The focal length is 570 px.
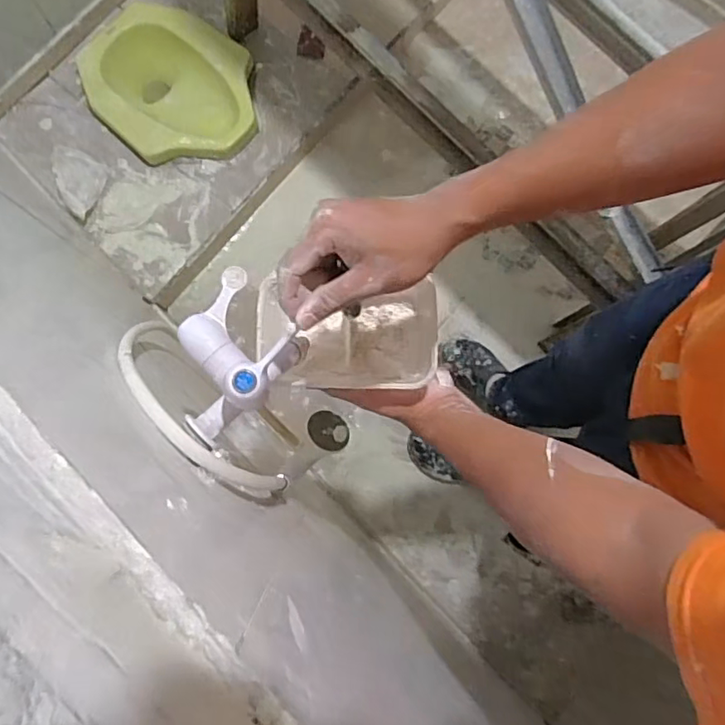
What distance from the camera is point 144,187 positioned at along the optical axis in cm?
131.2

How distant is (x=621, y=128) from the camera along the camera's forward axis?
35.9 cm

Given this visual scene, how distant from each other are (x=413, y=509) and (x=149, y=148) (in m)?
1.054

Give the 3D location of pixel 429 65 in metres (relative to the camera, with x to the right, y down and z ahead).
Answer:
(0.174, -0.782, 1.464)

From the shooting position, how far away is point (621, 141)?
1.177 ft

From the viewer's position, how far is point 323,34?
1.005 m

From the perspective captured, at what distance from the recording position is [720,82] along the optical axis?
34.0cm

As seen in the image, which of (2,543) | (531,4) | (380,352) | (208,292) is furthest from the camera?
(208,292)

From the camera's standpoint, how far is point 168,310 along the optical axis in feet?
4.354

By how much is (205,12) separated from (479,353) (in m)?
1.129

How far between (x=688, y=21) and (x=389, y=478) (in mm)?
1445

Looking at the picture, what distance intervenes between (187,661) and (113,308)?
1130 mm

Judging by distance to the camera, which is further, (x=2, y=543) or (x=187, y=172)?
(x=187, y=172)

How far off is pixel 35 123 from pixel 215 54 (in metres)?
0.479

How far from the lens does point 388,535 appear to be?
1.304 m

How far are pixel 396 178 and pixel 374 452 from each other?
0.677 m

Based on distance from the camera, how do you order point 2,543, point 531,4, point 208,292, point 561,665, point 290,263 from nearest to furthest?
point 2,543
point 290,263
point 531,4
point 561,665
point 208,292

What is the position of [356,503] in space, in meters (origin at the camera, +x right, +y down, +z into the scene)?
(-0.016, 0.319, 1.310)

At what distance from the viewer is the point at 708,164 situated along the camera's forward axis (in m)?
0.369

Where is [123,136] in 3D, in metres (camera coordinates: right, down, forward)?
(-0.582, -0.550, 1.330)

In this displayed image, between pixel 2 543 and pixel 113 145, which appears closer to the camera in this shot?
pixel 2 543

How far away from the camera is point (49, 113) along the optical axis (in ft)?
4.346

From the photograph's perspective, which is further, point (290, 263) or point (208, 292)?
point (208, 292)
